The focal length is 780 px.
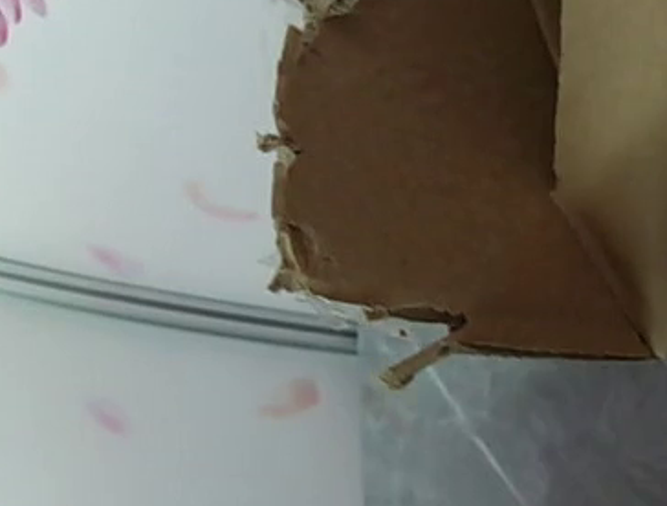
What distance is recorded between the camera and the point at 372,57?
14.8 centimetres

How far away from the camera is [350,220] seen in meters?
0.123

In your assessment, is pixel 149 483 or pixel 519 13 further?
pixel 149 483

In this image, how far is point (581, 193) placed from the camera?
135mm

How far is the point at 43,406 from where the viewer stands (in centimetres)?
75.4

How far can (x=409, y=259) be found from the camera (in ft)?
0.399

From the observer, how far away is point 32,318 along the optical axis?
79.3 centimetres

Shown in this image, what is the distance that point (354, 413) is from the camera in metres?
0.848

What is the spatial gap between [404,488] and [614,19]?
57.1cm

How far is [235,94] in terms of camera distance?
0.564 meters

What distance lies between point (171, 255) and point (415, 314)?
0.670 metres

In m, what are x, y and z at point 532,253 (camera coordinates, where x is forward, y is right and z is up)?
(0.130, 0.034, 0.000)

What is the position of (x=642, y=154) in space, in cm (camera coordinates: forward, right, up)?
(12.1, 5.1, 1.6)

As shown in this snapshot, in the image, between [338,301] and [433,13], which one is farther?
[433,13]

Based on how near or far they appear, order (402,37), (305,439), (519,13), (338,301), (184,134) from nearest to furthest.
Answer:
(338,301)
(402,37)
(519,13)
(184,134)
(305,439)

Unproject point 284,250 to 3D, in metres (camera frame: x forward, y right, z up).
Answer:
(0.117, -0.007, 0.000)

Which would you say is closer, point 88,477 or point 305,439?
point 88,477

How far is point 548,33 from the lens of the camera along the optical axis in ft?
0.581

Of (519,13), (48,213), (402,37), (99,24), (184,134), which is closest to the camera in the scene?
(402,37)

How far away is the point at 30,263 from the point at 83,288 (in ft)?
0.217

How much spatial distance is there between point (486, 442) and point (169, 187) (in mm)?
345

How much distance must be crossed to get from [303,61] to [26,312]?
73.8 cm

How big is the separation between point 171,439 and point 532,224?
706 mm
